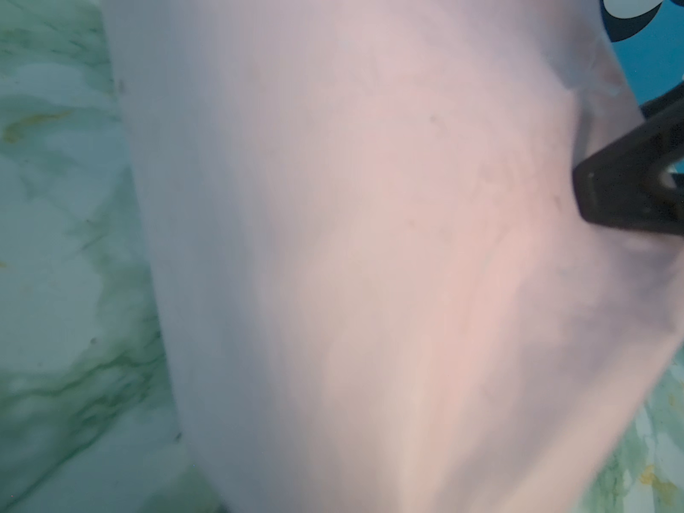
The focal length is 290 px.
Question: What distance separates the spot at column 665, row 449 from the spot at column 118, row 260, in cm?
Answer: 31.8

Question: Camera-to-spot at column 378, row 487 range, in cm?
Answer: 6.5

Question: How much distance separates the camera from the spot at column 118, row 260, in cm?
Answer: 8.7

